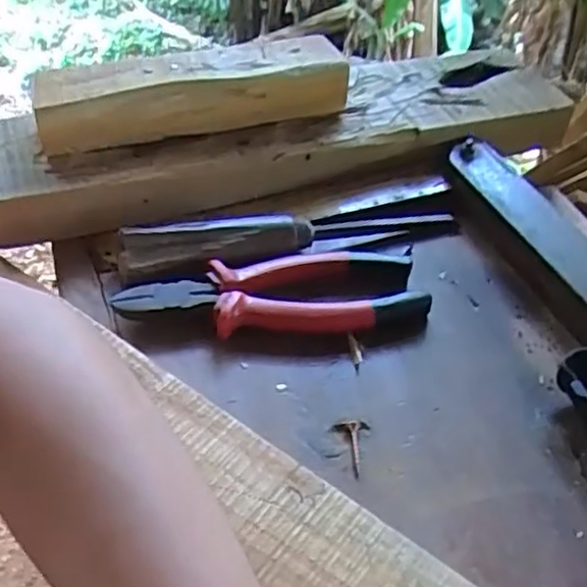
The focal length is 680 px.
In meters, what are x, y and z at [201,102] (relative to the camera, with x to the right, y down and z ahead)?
(-0.063, -0.130, 0.468)

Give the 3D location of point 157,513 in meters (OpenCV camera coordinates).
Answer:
(-0.052, 0.085, 0.256)

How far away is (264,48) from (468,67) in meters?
0.20

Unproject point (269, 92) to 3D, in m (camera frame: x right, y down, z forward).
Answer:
(-0.017, -0.141, 0.483)

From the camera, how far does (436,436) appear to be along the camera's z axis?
35.8 centimetres

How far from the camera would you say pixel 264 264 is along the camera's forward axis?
0.42m

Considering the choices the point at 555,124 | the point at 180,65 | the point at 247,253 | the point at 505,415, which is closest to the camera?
the point at 505,415

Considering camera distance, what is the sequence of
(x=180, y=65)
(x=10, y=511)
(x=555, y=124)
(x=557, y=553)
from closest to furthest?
(x=10, y=511)
(x=557, y=553)
(x=180, y=65)
(x=555, y=124)

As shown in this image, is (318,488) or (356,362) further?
(356,362)

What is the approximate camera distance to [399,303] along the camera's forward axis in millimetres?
416

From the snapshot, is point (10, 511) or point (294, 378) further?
point (294, 378)

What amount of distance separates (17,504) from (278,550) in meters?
0.11

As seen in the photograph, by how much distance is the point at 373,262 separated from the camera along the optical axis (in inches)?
17.49

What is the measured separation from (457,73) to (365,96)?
9.3 cm

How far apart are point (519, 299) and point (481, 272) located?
0.03 meters

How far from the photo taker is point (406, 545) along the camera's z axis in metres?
0.30

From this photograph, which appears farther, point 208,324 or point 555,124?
point 555,124

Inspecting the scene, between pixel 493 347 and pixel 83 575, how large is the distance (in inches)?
10.57

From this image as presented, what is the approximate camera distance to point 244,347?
0.39 m

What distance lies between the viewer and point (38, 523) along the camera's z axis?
0.863 feet

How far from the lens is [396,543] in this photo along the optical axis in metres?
0.30

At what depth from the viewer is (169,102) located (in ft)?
1.51

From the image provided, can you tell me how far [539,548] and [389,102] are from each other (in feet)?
1.15
